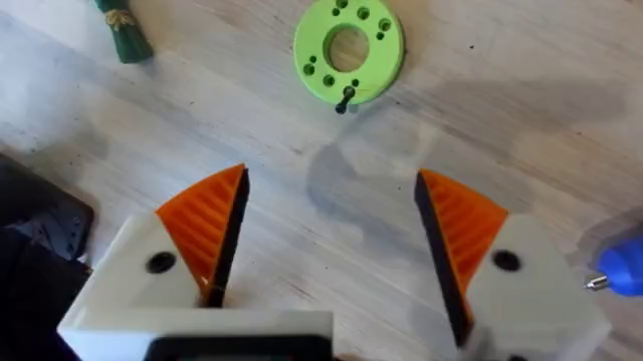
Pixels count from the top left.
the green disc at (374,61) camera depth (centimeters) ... 28.9
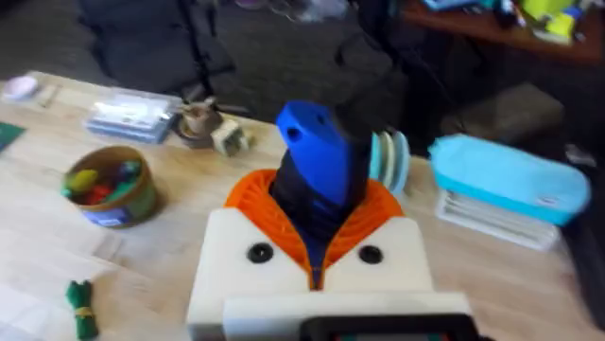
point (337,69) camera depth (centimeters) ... 238.6
